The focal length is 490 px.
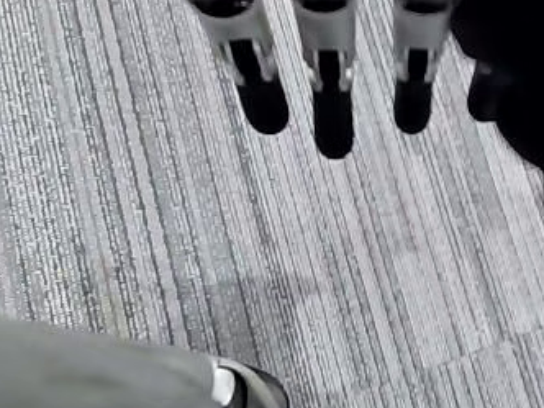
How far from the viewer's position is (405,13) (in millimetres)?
133

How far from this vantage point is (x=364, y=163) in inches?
17.42

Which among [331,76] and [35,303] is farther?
[35,303]

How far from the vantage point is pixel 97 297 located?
0.38 m

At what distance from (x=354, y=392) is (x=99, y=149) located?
0.27 m

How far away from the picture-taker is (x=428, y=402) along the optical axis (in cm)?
38.8

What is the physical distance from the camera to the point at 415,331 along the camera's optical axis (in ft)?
1.32

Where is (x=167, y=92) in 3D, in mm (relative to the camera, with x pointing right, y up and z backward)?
(-79, 88, -428)

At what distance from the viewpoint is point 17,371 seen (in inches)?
4.41

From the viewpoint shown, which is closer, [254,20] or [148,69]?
[254,20]

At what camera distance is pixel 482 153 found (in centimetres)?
46.8

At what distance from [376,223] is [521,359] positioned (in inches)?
7.33

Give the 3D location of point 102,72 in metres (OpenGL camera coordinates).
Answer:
(-0.125, 0.099, -0.424)

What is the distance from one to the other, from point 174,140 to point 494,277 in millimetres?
304

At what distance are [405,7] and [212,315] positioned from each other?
0.30m

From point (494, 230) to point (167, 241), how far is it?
292mm

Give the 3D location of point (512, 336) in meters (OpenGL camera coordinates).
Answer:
(0.219, -0.122, -0.416)

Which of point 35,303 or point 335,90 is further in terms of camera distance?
point 35,303

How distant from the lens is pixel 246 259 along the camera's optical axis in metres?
0.40

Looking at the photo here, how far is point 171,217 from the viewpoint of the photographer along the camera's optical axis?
0.40 meters

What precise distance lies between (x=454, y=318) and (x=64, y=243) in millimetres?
310
